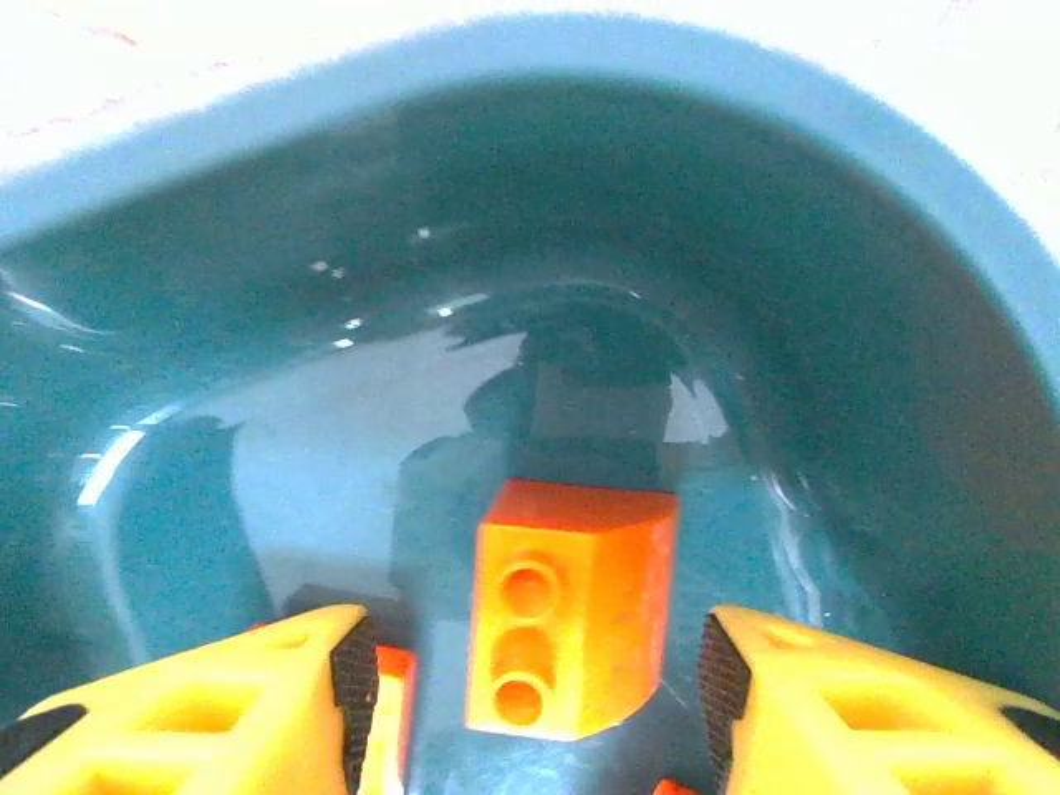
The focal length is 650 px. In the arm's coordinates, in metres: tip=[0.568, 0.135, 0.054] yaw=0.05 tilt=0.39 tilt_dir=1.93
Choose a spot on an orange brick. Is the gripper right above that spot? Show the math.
Orange brick: at (572, 605)
Spot straight below the gripper: (539, 635)
Offset right in the image ≈ 0.005 m
Offset up in the image ≈ 0.006 m
Image right, in the arm's axes = (cos(yaw), sin(yaw)) = (cos(0.05), sin(0.05)) = (0.999, 0.050)
Image up, in the arm's axes = (-sin(yaw), cos(yaw)) = (-0.050, 0.999)
Move = offset right × image right + offset up × image up = 0.005 × (0.999, 0.050) + 0.006 × (-0.050, 0.999) = (0.005, 0.006) m
Goal = tip + move = (0.568, 0.135) + (0.005, 0.006) = (0.573, 0.141) m
Length of the move = √(0.005² + 0.006²) = 0.008 m
Lined up (within 0.02 m)? 0.008 < 0.02, so yes
